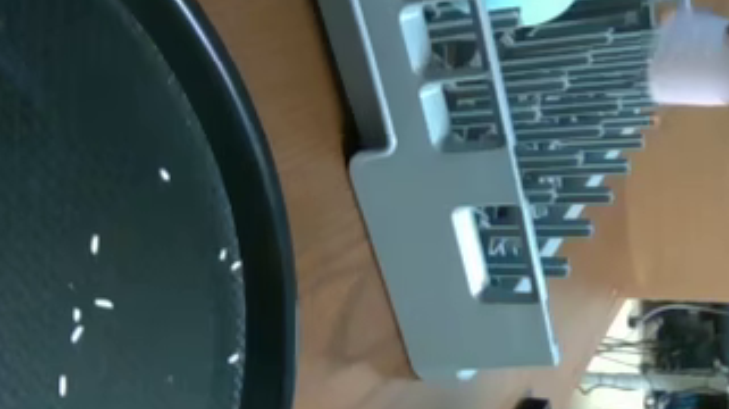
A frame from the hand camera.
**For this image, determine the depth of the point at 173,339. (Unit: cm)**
32.7 centimeters

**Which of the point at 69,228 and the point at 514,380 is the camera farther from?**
the point at 514,380

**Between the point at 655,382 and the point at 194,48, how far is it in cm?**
327.9 centimeters

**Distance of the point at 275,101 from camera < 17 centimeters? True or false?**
false

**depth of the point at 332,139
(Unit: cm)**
42.2 centimeters

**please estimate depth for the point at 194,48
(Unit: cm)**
32.4 centimeters

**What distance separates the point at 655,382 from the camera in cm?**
316.2 centimeters

